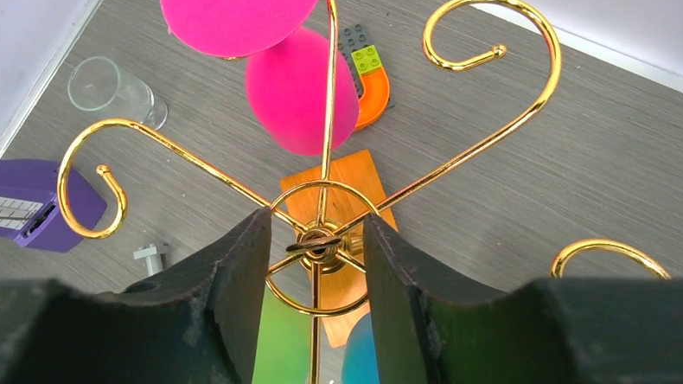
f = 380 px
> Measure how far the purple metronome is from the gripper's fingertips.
about 44.0 cm
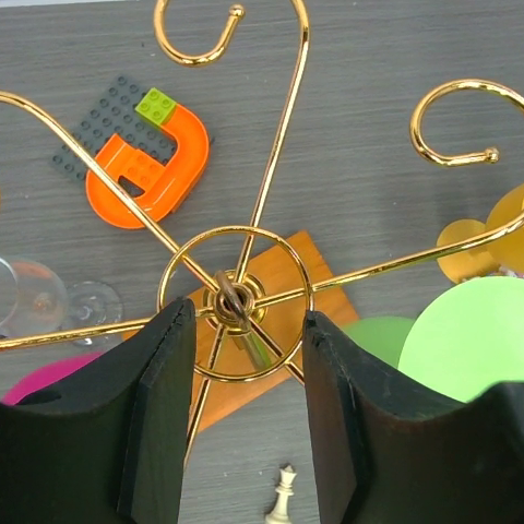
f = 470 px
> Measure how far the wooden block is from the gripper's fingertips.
about 33.2 cm
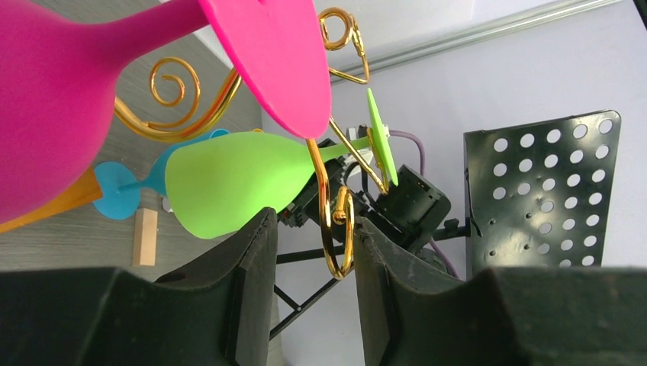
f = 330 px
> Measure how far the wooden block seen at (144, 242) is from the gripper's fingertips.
about 36.7 cm
